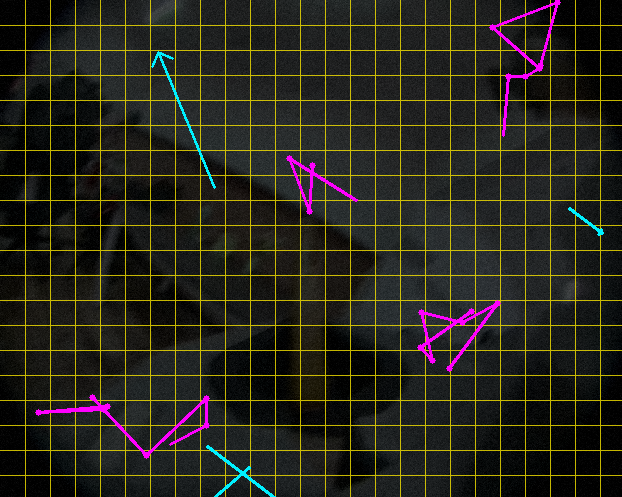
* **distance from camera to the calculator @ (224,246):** 1.01 m.
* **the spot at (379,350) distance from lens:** 0.06 m.
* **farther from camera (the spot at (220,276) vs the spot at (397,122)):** The spot at (397,122).
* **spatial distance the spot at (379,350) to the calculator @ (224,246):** 1.16 m.
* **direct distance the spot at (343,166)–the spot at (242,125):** 1.20 m.
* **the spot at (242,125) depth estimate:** 1.26 m.
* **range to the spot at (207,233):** 1.26 m.
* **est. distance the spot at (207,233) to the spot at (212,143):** 0.99 m.
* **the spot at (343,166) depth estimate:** 1.31 m.
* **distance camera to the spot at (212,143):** 1.21 m.
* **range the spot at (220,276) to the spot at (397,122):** 2.52 m.
